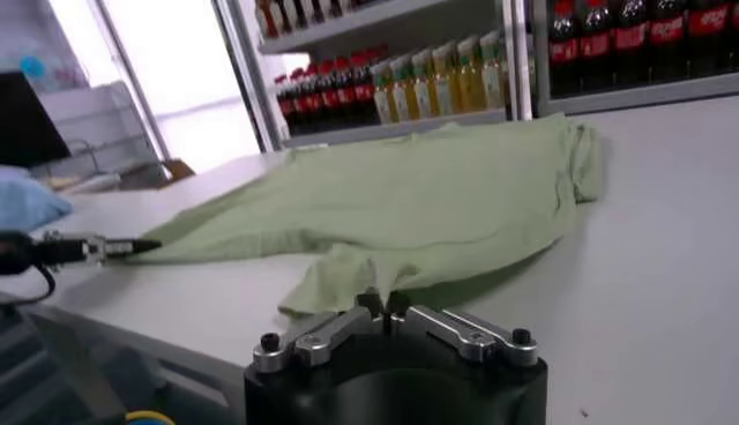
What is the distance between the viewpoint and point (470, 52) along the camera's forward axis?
109.8 centimetres

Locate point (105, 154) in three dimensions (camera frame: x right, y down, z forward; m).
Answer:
(-2.075, -0.488, 2.938)

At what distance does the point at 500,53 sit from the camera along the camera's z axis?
1.029 meters

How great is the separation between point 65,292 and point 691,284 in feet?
2.001

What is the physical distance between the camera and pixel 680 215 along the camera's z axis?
30.3cm

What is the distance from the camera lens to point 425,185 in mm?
477

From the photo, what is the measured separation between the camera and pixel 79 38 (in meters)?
2.892

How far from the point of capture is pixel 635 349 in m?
0.203

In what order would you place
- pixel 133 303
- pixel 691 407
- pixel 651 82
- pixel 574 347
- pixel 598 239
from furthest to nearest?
1. pixel 651 82
2. pixel 133 303
3. pixel 598 239
4. pixel 574 347
5. pixel 691 407

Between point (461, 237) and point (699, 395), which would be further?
point (461, 237)

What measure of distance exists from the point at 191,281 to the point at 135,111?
3.150 meters

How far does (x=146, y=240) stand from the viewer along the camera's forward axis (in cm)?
47.8

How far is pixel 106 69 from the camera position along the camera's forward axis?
290.4 centimetres

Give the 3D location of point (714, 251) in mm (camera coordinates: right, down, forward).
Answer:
(230, 23, 257)

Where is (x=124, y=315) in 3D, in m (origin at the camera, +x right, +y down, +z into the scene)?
(-0.242, 0.095, 0.369)

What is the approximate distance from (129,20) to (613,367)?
10.783 feet

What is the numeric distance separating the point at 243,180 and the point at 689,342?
72.5 cm

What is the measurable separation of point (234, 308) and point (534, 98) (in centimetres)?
94.4

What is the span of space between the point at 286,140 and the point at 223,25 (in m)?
0.448

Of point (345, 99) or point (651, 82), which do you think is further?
point (345, 99)

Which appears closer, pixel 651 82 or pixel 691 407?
pixel 691 407

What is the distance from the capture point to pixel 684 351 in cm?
19.6

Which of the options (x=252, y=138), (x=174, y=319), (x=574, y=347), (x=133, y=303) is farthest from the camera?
(x=252, y=138)
